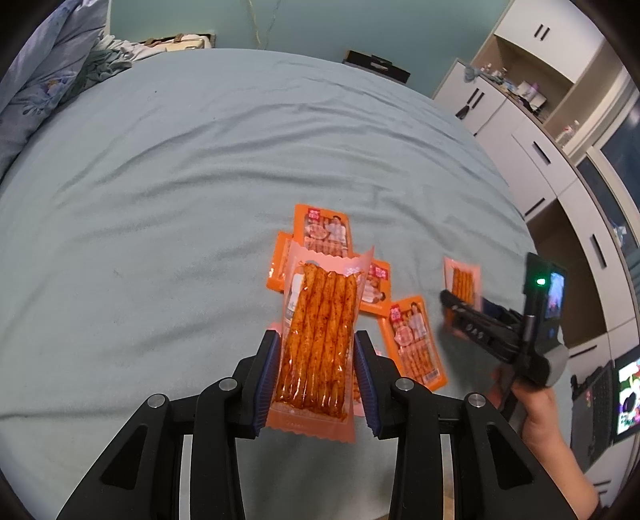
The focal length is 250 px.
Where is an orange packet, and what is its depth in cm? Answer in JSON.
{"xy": [321, 230], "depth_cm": 24.7}
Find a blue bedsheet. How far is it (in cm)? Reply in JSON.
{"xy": [145, 206], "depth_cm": 21.3}
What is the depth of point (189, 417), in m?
0.064
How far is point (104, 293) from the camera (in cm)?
16.6
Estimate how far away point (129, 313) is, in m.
0.168
